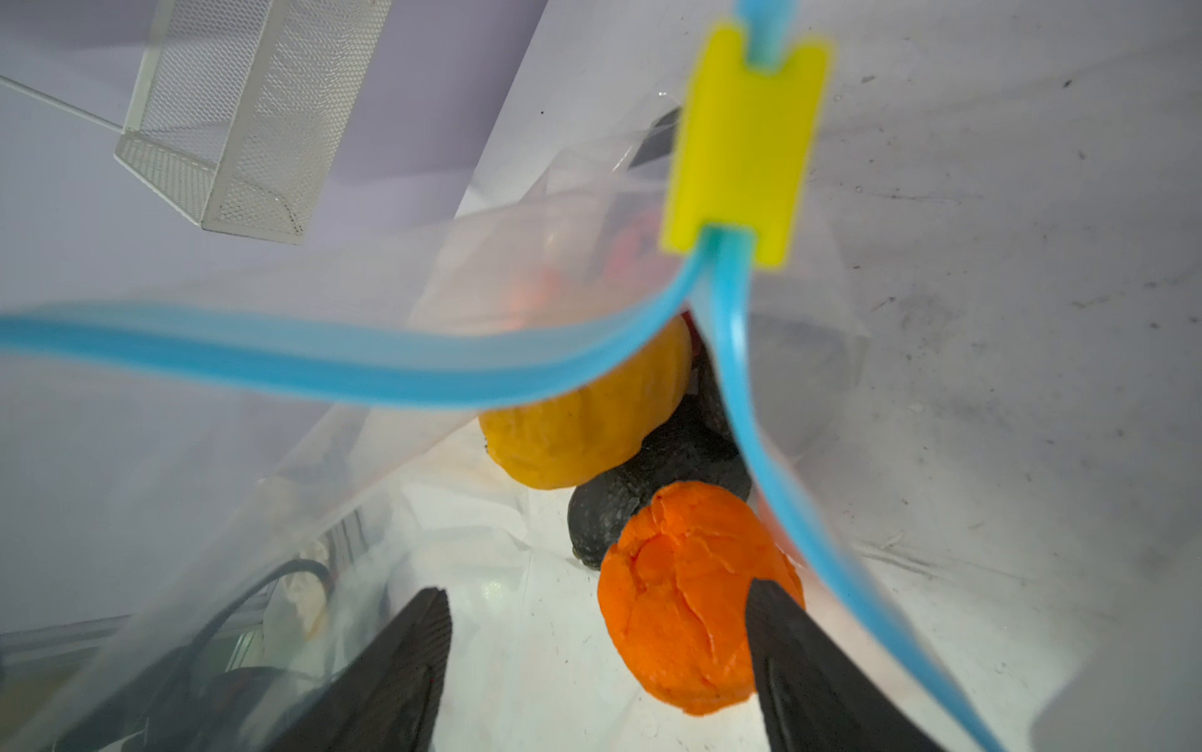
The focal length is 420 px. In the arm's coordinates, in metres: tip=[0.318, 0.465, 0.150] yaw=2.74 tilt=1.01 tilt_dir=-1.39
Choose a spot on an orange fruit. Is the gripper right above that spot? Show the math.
Orange fruit: at (683, 599)
Where the gripper would land: (681, 582)
Gap right in the image ≈ 0.001 m
Gap up in the image ≈ -0.004 m
Image right, in the arm's axes = (cos(yaw), sin(yaw)) = (cos(2.74), sin(2.74)) = (-0.920, 0.391)
Image up, in the arm's axes = (-sin(yaw), cos(yaw)) = (-0.391, -0.920)
Move = gap right × image right + gap up × image up = 0.001 × (-0.920, 0.391) + (-0.004) × (-0.391, -0.920) = (0.001, 0.004) m
Target = tip + move = (0.318, 0.465) + (0.001, 0.004) = (0.319, 0.469) m
Length of the move = √(0.001² + 0.004²) = 0.004 m
Lined up (within 0.02 m)? 0.004 < 0.02, so yes
